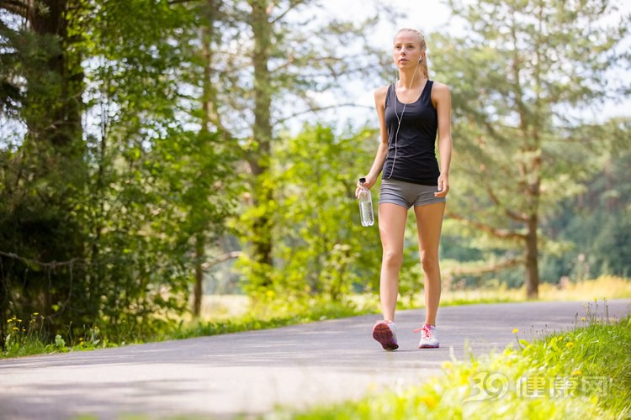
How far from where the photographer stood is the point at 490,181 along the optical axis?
44.7m

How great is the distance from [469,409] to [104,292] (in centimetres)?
1365

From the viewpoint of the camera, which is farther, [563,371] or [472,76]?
[472,76]

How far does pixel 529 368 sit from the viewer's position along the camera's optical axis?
973cm

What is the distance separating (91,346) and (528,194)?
3338 centimetres

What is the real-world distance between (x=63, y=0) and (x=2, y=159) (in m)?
4.49

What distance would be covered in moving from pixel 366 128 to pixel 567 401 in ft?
77.4

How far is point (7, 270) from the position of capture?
18797mm

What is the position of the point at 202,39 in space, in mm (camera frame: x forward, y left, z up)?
(30656, 2127, 3217)

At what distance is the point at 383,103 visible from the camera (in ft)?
40.2

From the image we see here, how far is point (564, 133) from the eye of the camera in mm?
48187

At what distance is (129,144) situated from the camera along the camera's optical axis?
21.6 meters

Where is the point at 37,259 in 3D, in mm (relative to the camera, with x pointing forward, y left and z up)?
(19641, 3348, -593)

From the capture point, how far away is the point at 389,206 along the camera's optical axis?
11.7 m

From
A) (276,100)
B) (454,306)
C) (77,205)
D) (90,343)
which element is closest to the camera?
(90,343)

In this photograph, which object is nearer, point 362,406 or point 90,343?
point 362,406

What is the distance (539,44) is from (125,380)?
37.2m

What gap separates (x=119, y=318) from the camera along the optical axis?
21.0 metres

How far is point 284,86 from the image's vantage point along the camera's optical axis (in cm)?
3319

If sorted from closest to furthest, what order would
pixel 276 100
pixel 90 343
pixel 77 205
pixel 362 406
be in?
1. pixel 362 406
2. pixel 90 343
3. pixel 77 205
4. pixel 276 100

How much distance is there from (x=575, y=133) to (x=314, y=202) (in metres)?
20.5

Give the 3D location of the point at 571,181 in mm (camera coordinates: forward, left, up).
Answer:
(50687, -7960, 876)

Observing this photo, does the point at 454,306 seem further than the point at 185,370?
Yes
